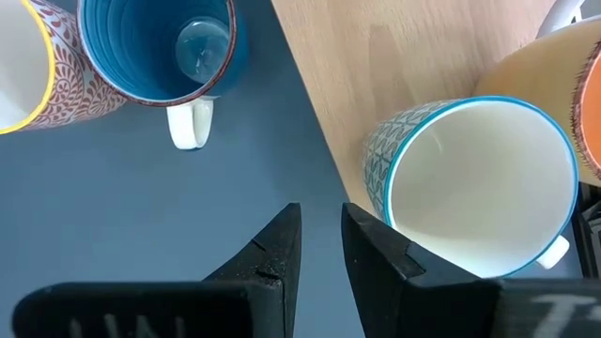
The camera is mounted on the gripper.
After turning the picture upside down, would the orange mug at (581, 103) end up nearer the bottom edge than the teal-rimmed white mug at (479, 188)?
a. yes
b. no
=> a
Which way should the gripper move sideways to back away from the orange mug at (581, 103), right or left, from the camera's view?
a. right
b. left
=> b
If you extend the line from the teal-rimmed white mug at (479, 188) through the orange mug at (581, 103) beyond the orange mug at (581, 103), does it keep heading left or right horizontally?
a. left
b. right
=> b
Scanning upward from the bottom edge of the image, which of the orange mug at (581, 103) or the teal-rimmed white mug at (479, 188) do you hit last?
a. the orange mug
b. the teal-rimmed white mug
=> a
